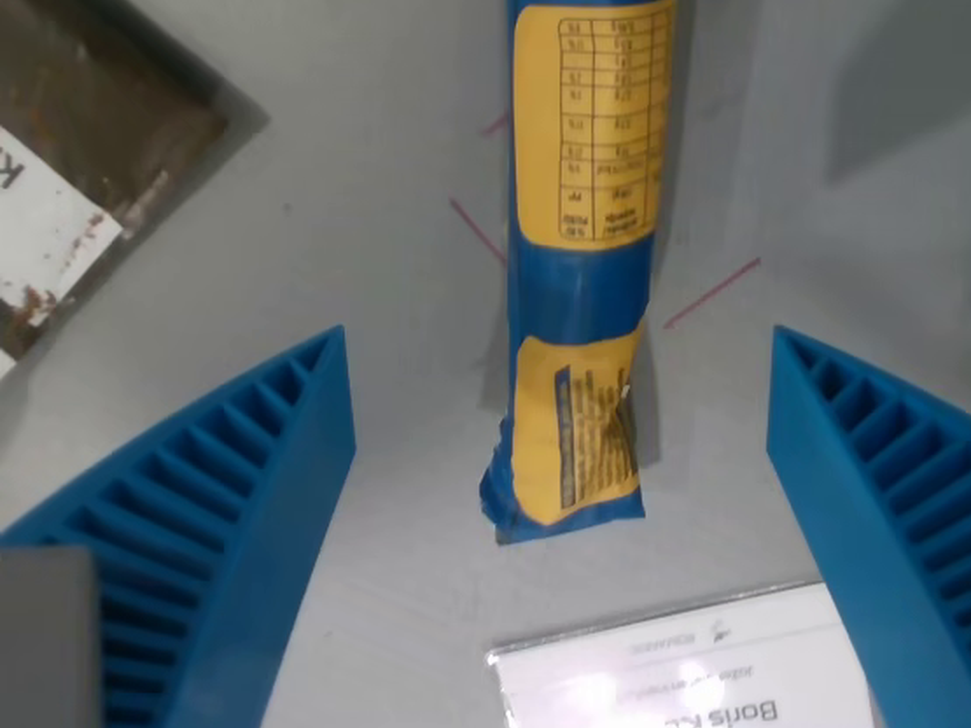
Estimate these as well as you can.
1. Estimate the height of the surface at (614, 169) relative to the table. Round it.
3 centimeters.
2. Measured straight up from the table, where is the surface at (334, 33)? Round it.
0 centimeters.
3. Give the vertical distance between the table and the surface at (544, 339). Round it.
3 centimeters.
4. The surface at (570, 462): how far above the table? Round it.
3 centimeters.
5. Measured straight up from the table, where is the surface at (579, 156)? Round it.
3 centimeters.
